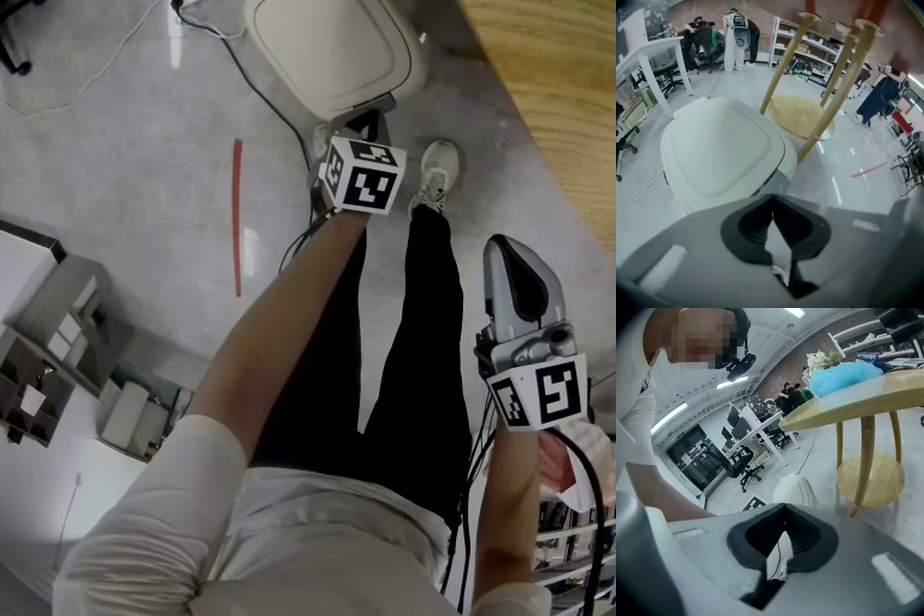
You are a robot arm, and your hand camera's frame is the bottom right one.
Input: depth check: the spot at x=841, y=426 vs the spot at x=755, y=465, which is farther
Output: It would be the spot at x=755, y=465.
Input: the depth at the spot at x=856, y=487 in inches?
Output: Somewhere near 12.5 inches.
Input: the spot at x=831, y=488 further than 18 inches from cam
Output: Yep.
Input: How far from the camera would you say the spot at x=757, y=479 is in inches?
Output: Roughly 69.7 inches.
